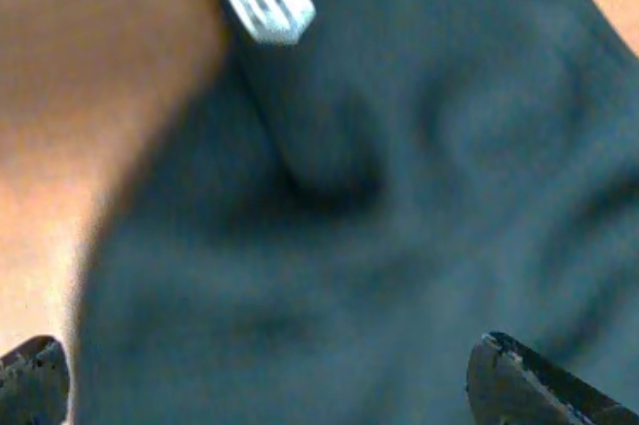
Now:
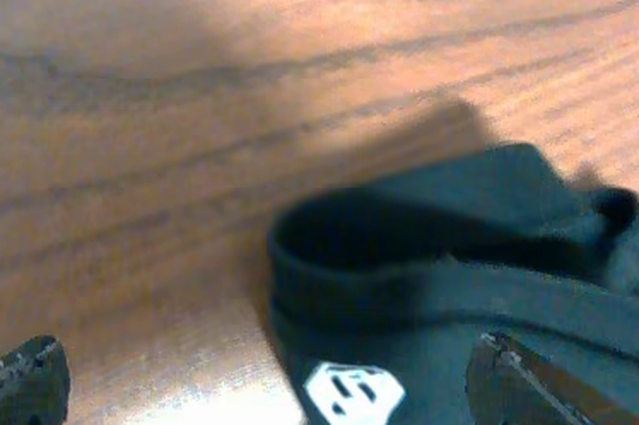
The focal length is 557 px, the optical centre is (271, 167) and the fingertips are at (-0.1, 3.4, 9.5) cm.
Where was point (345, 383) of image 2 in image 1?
out of view
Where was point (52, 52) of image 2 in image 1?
out of view
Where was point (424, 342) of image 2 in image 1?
out of view
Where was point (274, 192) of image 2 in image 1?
out of view
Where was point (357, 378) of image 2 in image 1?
out of view
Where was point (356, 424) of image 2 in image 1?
[271, 37]
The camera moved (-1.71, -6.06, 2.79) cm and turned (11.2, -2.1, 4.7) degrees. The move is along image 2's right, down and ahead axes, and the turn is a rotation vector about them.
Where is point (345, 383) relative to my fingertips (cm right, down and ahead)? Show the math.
Match in image 1: out of view, so can't triangulate
Depth by eye ≈ 12.3 cm
Right of the camera = (x - centre x) × depth / focal length = (345 - 271) × 12.3 / 557 = 1.6 cm
Down from the camera = (y - centre y) × depth / focal length = (383 - 167) × 12.3 / 557 = 4.8 cm
From the fingertips = (right, down, depth) - fingertips = (1.6, 4.8, 12.3) - (-0.1, 3.4, 9.5) = (1.7, 1.4, 2.8) cm
Between the fingers? no
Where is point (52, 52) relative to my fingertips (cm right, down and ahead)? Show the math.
Match in image 1: out of view, so can't triangulate
Depth by eye ≈ 12.4 cm
Right of the camera = (x - centre x) × depth / focal length = (52 - 271) × 12.4 / 557 = -4.9 cm
Down from the camera = (y - centre y) × depth / focal length = (52 - 167) × 12.4 / 557 = -2.6 cm
From the fingertips = (right, down, depth) - fingertips = (-4.9, -2.6, 12.4) - (-0.1, 3.4, 9.5) = (-4.8, -6.0, 2.9) cm
Between the fingers? no
